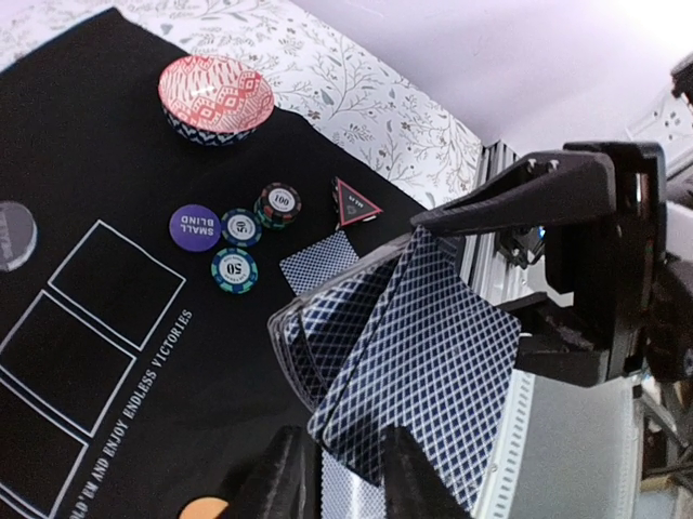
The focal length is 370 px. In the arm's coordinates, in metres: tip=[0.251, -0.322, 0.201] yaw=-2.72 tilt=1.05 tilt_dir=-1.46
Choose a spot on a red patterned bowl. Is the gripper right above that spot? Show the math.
Red patterned bowl: at (214, 100)
Going straight down, the gripper lands at: (344, 441)
Error right in the image ≈ -0.068 m
Error up in the image ≈ 0.328 m
Image right, in the arm's axes = (cos(yaw), sin(yaw)) = (cos(-2.72), sin(-2.72)) = (-0.912, -0.409)
Image up, in the arm's axes = (-sin(yaw), cos(yaw)) = (0.409, -0.912)
Move = error right × image right + error up × image up = -0.068 × (-0.912, -0.409) + 0.328 × (0.409, -0.912) = (0.196, -0.271) m
Target = tip + move = (0.251, -0.322) + (0.196, -0.271) = (0.447, -0.593) m
Distance to move = √(0.196² + (-0.271)²) = 0.334 m
Lined up (within 0.02 m)? 0.334 ≥ 0.02, so no
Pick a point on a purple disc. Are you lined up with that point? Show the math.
Purple disc: at (193, 226)
Going straight down, the gripper lands at: (344, 441)
Error right in the image ≈ -0.049 m
Error up in the image ≈ 0.172 m
Image right, in the arm's axes = (cos(yaw), sin(yaw)) = (cos(-2.72), sin(-2.72)) = (-0.912, -0.409)
Image up, in the arm's axes = (-sin(yaw), cos(yaw)) = (0.409, -0.912)
Move = error right × image right + error up × image up = -0.049 × (-0.912, -0.409) + 0.172 × (0.409, -0.912) = (0.115, -0.137) m
Target = tip + move = (0.251, -0.322) + (0.115, -0.137) = (0.366, -0.459) m
Distance to move = √(0.115² + (-0.137)²) = 0.179 m
Lined up (within 0.02 m)? 0.179 ≥ 0.02, so no
